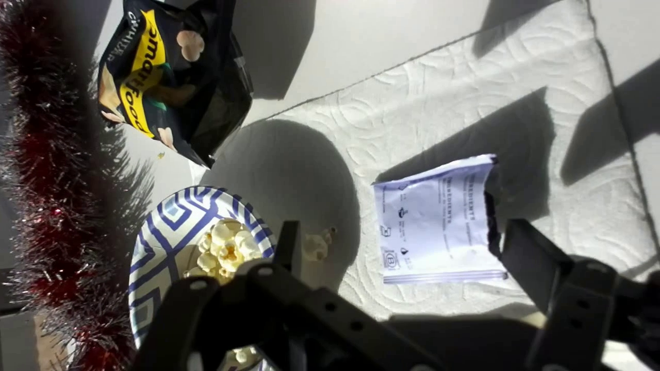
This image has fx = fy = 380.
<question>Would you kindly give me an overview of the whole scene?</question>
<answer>Several items sit on a light surface under strong light that casts dark shadows. A blue and white bowl of popcorn and a black bag with yellow lettering are on the left, next to red and silver tinsel, while a white printed packet rests on an embossed paper towel to the right. Black gripper parts cover much of the bottom edge.</answer>
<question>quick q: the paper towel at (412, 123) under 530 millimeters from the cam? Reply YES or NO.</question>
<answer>YES</answer>
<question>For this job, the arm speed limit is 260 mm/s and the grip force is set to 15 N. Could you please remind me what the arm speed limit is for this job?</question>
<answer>260 mm/s</answer>
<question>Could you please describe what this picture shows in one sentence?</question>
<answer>A black gripper reaches over a light surface with a patterned bowl of popcorn, a black snack bag, a white packet on a paper towel and a strip of tinsel.</answer>
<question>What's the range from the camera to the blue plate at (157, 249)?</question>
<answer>About 294 millimeters</answer>
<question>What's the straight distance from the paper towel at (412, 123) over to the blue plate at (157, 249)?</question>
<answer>About 214 millimeters</answer>
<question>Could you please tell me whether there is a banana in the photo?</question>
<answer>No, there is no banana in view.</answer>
